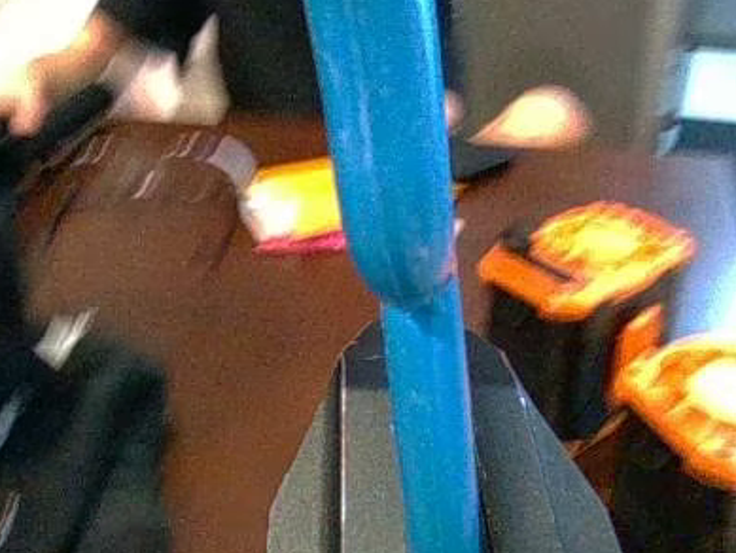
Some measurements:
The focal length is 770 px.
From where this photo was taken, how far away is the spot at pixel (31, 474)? 28.1 cm
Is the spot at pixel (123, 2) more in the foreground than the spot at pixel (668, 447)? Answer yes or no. no
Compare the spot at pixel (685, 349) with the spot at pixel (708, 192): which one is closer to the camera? the spot at pixel (685, 349)
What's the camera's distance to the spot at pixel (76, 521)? 28.0 cm
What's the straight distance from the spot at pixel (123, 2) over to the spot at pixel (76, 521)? 78.0 cm
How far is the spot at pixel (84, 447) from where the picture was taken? 29.7 cm
